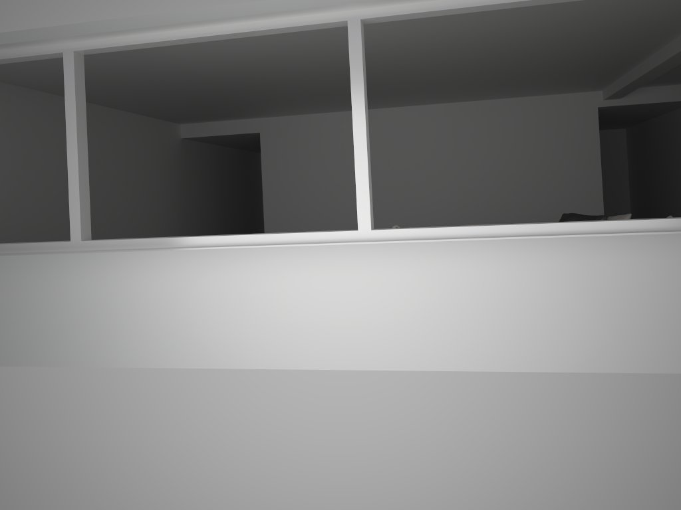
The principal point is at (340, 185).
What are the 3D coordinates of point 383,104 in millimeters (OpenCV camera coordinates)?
(648, -1214, 8847)

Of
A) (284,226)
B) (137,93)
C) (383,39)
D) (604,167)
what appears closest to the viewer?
(383,39)

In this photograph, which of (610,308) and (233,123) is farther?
(233,123)

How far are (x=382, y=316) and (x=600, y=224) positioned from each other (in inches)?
56.6

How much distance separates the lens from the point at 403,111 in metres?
9.15

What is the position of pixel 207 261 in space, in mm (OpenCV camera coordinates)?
(-916, 533, 4043)

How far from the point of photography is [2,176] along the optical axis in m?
6.00

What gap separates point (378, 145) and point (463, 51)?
3.61m

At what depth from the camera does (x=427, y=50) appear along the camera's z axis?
5625mm

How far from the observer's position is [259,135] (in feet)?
33.1

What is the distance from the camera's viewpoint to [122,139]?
8180 millimetres

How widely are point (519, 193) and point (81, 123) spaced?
658 centimetres

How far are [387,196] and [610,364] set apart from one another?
5811 millimetres

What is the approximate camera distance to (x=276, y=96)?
770 cm

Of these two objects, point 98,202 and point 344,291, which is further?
point 98,202

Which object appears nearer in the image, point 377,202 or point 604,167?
point 377,202

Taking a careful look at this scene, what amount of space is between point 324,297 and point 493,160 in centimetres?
566

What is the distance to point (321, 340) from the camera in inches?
153

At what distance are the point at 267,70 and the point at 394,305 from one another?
3.28 m

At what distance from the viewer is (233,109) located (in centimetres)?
857

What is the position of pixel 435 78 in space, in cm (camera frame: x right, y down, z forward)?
(113, -128, 699)

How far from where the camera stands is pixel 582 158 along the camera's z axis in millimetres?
8615

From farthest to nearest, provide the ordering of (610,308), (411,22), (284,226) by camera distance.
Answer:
(284,226) → (411,22) → (610,308)
